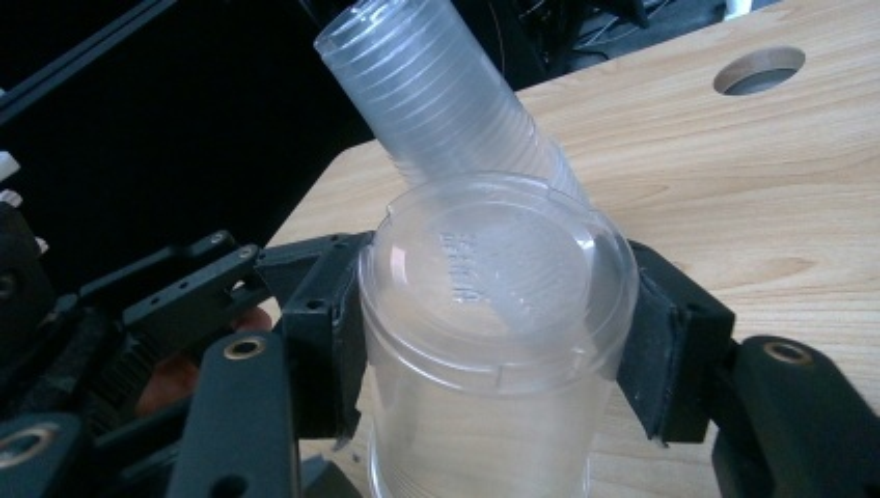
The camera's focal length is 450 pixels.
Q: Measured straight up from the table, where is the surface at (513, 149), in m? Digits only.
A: 0.114
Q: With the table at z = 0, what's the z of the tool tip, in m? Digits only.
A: 0.130
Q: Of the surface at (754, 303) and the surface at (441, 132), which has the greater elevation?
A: surface at (441, 132)
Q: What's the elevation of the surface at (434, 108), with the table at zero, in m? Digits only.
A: 0.147
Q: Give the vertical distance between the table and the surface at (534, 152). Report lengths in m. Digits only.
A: 0.106
